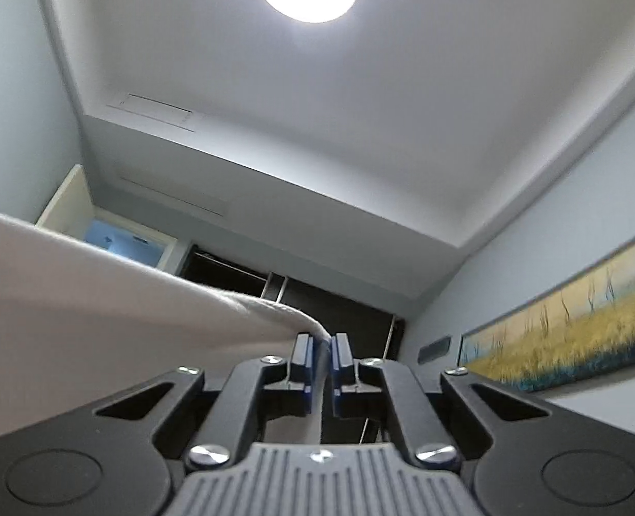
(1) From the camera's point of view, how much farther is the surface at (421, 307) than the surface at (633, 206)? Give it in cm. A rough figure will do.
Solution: ~195 centimeters
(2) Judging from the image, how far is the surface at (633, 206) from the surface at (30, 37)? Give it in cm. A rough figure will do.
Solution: ~298 centimeters
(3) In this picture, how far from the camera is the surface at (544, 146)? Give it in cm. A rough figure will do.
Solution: ~156 centimeters
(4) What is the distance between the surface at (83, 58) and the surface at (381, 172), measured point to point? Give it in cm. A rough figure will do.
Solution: ~213 centimeters
